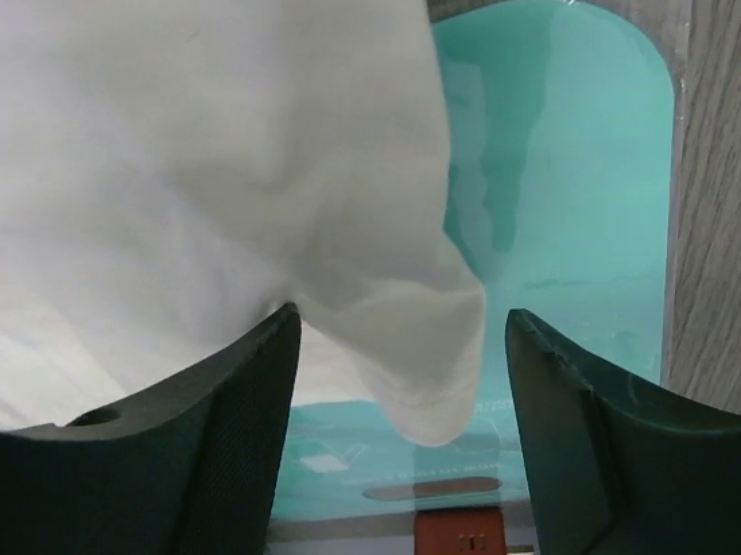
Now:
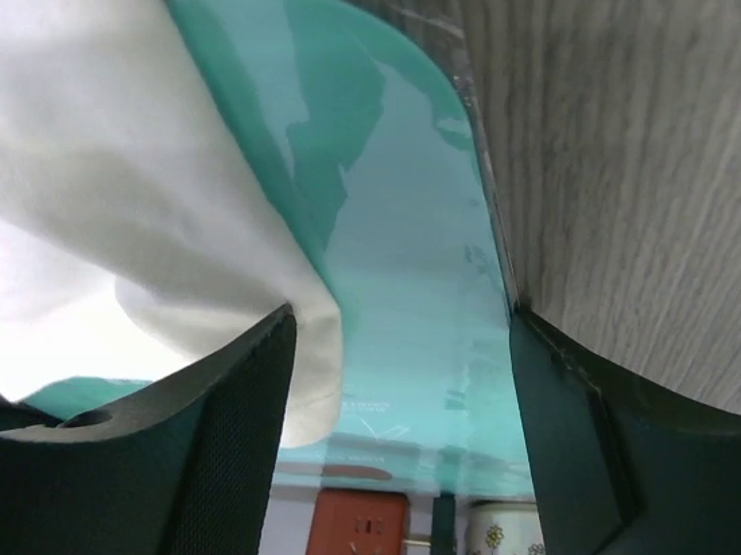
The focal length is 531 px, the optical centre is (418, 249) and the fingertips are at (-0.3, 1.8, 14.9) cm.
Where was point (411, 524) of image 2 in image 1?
[508, 538]
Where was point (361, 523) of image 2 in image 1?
[464, 541]
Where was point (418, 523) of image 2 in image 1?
[516, 536]
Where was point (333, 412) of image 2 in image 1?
[465, 410]
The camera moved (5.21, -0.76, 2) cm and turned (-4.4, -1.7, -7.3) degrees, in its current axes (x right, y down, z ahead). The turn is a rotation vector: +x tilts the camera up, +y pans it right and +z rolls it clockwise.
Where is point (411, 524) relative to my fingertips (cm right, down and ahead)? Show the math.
Same point in image 1: (508, 538)
Lens distortion: small
Without the rotation = (508, 538) rotated by (4.4, 1.7, 7.3) degrees = (487, 498)
Disparity in x = 487 - 411 = 76 px
Pixels from centre = 487 - 418 = 69 px
Depth = (focal length × move right - pixels from centre × move ahead) / disparity = (531 × 5.21 - 69 × 2) / 76 = (2766.51 - 138) / 76 = 2628.51 / 76 = 34.6 cm
Right of the camera ≈ -0.5 cm
Down from the camera ≈ 18.1 cm
From the fingertips = (right, down, depth) - fingertips = (-0.5, 18.1, 34.6) - (-0.3, 1.8, 14.9) = (-0.2, 16.3, 19.7) cm
Is that point where the fingertips would close? no
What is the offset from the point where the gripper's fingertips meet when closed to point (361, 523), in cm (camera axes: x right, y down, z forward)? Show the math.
Same point in image 1: (464, 541)
Lens distortion: small
Without the rotation = (464, 541) rotated by (4.4, 1.7, 7.3) degrees = (444, 495)
Disparity in x = 444 - 361 = 83 px
Pixels from centre = 444 - 418 = 26 px
Depth = (focal length × move right - pixels from centre × move ahead) / disparity = (531 × 5.21 - 26 × 2) / 83 = (2766.51 - 52) / 83 = 2714.51 / 83 = 32.7 cm
Right of the camera ≈ -3.6 cm
Down from the camera ≈ 17.0 cm
From the fingertips = (right, down, depth) - fingertips = (-3.6, 17.0, 32.7) - (-0.3, 1.8, 14.9) = (-3.3, 15.2, 17.8) cm
Is that point where the fingertips would close? no
